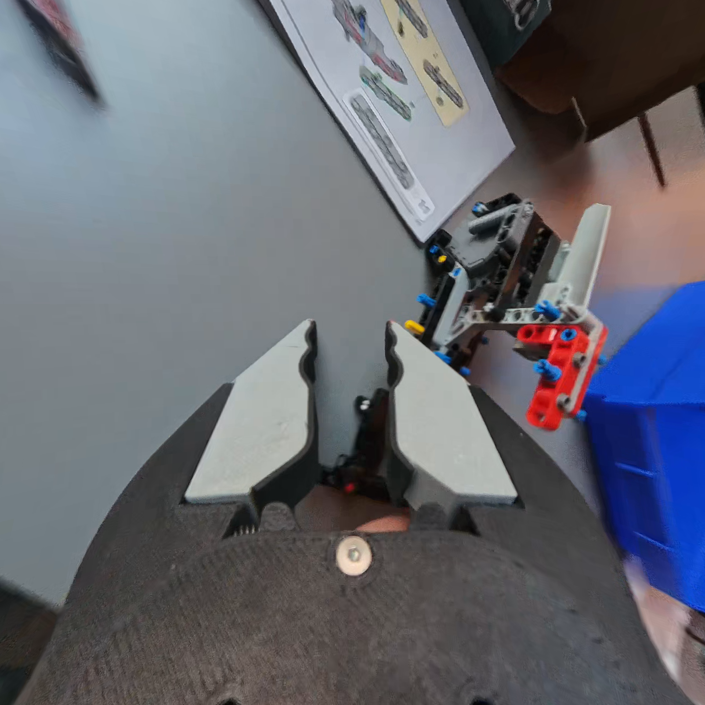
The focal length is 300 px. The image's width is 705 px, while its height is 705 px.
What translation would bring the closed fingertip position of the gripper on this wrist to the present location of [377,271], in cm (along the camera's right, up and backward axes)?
(1.5, 3.3, -2.2)

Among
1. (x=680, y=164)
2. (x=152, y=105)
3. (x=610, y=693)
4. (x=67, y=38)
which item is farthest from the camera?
(x=680, y=164)

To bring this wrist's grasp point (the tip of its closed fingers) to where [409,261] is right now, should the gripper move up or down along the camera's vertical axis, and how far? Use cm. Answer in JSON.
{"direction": "up", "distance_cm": 4.3}

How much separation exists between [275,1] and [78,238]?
142 mm

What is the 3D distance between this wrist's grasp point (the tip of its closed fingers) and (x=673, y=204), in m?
0.468

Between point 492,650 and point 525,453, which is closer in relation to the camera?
point 492,650

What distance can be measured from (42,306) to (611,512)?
0.443 metres

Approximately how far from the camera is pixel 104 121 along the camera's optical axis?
0.117 metres

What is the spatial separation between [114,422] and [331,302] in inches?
4.33

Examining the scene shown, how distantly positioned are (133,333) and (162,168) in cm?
7.1

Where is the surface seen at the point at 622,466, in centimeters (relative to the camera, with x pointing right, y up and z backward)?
(22.2, -9.4, -24.3)

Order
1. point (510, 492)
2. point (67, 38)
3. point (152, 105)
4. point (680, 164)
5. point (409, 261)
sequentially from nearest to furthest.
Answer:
point (510, 492) < point (67, 38) < point (152, 105) < point (409, 261) < point (680, 164)

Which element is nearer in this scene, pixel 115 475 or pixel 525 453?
pixel 525 453

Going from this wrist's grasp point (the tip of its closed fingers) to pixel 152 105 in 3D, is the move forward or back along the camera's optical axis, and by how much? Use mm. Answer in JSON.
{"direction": "back", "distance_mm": 29}

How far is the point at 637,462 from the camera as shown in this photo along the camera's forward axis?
0.234 m

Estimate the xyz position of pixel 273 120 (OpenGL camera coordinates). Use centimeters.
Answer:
(-3.9, 11.4, -14.6)

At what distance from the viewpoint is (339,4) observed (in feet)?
0.510

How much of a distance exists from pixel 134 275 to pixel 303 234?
78mm

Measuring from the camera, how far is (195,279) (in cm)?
13.2

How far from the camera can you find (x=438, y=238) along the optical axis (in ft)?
0.603

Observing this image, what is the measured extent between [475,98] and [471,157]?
0.135ft

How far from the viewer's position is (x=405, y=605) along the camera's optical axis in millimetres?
44

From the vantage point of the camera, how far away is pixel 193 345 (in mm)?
133

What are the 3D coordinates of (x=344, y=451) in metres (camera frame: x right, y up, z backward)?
(-0.005, -0.056, -0.166)

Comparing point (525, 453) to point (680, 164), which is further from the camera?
point (680, 164)

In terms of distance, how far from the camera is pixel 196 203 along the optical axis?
5.20 inches

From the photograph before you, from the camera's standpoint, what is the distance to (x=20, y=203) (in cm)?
10.7
